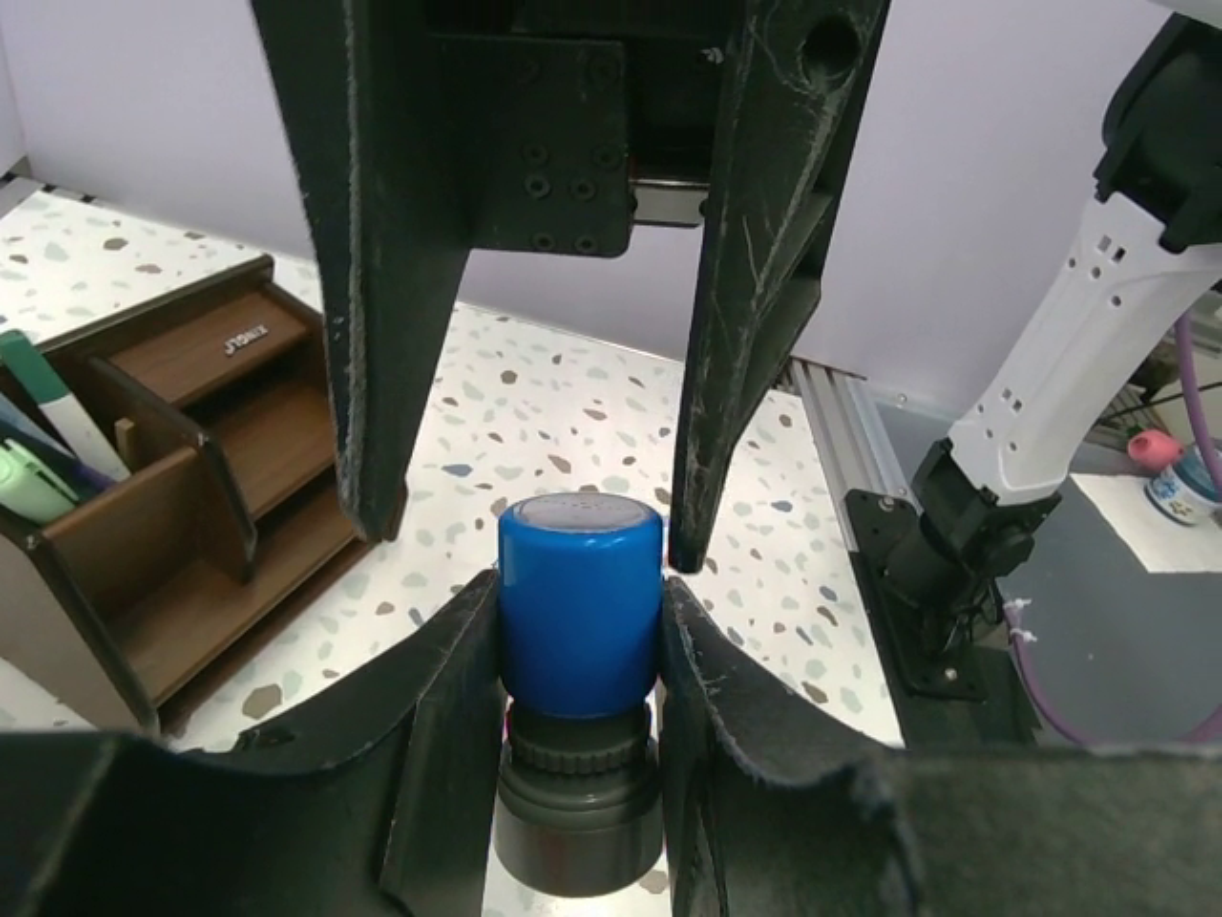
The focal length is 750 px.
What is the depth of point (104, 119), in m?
0.625
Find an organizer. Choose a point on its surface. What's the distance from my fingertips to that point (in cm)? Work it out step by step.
Where the fingertips would meet: at (581, 587), depth: about 14.8 cm
Organizer: at (142, 597), depth: about 35.3 cm
Forward = object depth - fingertip depth = 35.3 - 14.8 = 20.5 cm
Right of the fingertips: about -22.3 cm
Down from the fingertips: about 3.9 cm
Total distance = sqrt(forward^2 + right^2 + down^2) = sqrt(20.5^2 + (-22.3)^2 + 3.9^2) = 30.5 cm
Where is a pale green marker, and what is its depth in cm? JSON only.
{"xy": [27, 363], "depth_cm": 30.2}
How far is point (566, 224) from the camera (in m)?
0.164
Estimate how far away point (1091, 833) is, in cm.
3.1
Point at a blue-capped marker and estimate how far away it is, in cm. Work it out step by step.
Position in the image: (579, 553)
Edges: (580, 493), (580, 717)
Apparent span = 717 - 493 = 224 px
Physical span: about 3.7 cm
Distance from the camera = focal length * physical span / apparent span = 750 * 3.7 / 224 = 12.4 cm
